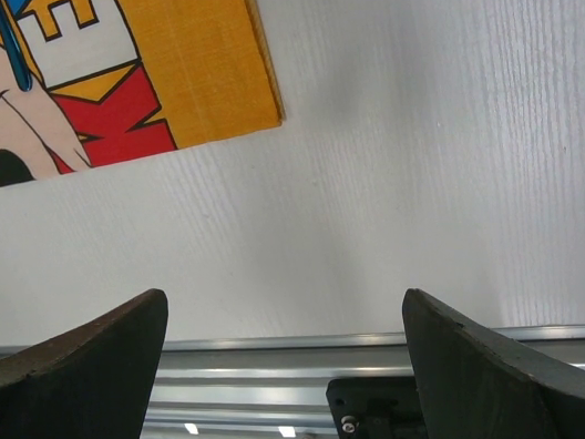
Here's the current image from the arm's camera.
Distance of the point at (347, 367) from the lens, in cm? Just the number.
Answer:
30.9
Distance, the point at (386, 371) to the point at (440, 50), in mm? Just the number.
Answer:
210
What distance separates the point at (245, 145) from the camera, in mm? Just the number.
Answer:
253
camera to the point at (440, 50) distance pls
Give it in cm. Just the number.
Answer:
20.6
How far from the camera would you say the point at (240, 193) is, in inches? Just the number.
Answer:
10.6
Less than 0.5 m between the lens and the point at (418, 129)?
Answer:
yes
